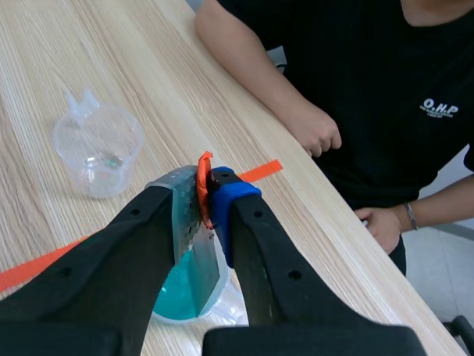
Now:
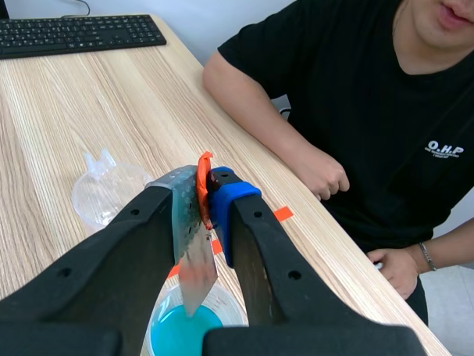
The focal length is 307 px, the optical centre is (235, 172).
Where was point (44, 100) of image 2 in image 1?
[22, 38]
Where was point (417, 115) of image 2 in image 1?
[416, 71]
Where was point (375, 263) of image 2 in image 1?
[362, 221]
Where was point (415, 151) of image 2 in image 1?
[410, 109]
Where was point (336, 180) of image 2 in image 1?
[329, 136]
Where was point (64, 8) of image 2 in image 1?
out of view
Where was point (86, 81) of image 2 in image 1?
[68, 21]
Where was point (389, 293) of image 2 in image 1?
[373, 247]
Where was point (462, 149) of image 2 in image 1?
[457, 109]
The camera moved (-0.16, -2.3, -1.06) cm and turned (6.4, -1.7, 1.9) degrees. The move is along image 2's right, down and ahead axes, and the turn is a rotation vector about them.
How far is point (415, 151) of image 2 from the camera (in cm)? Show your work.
In image 1: (410, 109)
Lens distortion: small
Corrected for the turn = (410, 109) rotated by (-6.4, 1.7, -1.9) degrees = (417, 137)
Parallax in y = 137 − 151 = -14 px
Pixels from centre = 137 − 172 = -35 px
Depth = (focal length × move down − pixels from centre × move ahead) ÷ parallax = (307 × (-2.3) − (-35) × (-1.06)) ÷ (-14) = (-706.1 − 37.1) ÷ (-14) = -743.2 ÷ (-14) = 53.1 cm
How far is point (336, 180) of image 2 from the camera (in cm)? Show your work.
In image 1: (329, 136)
Lens distortion: small
Corrected for the turn = (329, 136) rotated by (-6.4, 1.7, -1.9) degrees = (338, 167)
Parallax in y = 167 − 180 = -13 px
Pixels from centre = 167 − 172 = -5 px
Depth = (focal length × move down − pixels from centre × move ahead) ÷ parallax = (307 × (-2.3) − (-5) × (-1.06)) ÷ (-13) = (-706.1 − 5.3) ÷ (-13) = -711.4 ÷ (-13) = 54.7 cm
